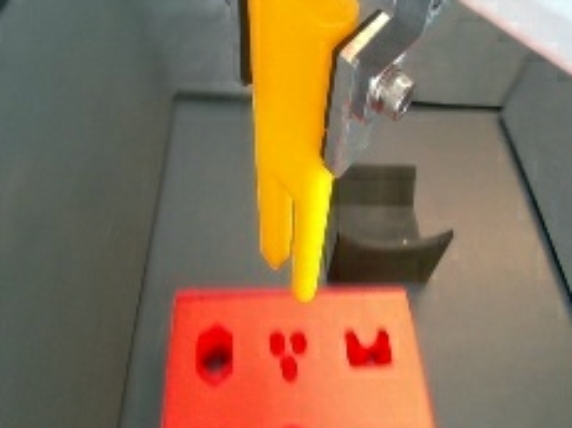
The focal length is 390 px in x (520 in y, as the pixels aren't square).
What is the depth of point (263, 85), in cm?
14.5
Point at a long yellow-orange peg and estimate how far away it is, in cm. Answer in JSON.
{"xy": [298, 13], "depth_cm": 11.4}
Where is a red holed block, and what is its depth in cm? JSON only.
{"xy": [333, 387], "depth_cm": 34.0}
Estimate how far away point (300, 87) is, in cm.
12.9
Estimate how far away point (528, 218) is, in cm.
50.3
